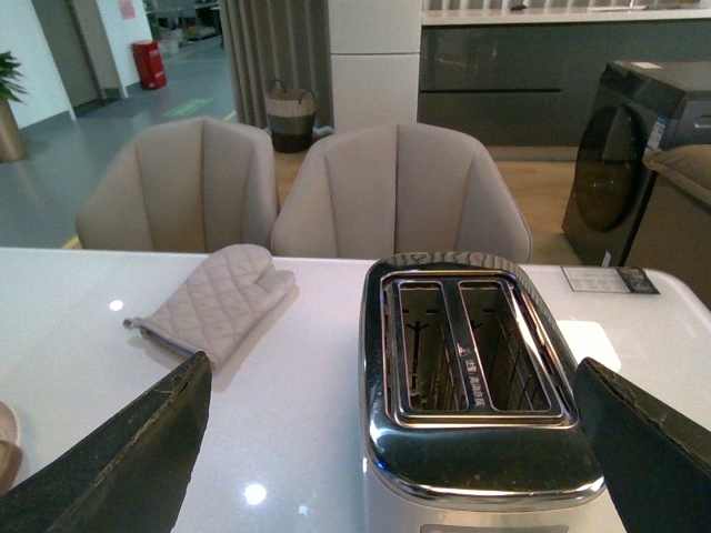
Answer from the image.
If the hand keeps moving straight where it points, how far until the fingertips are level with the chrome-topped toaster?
Around 91 millimeters to go.
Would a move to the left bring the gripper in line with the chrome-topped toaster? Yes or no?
No.
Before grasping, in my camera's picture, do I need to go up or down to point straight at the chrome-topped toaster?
Shift down, then it points at the chrome-topped toaster.
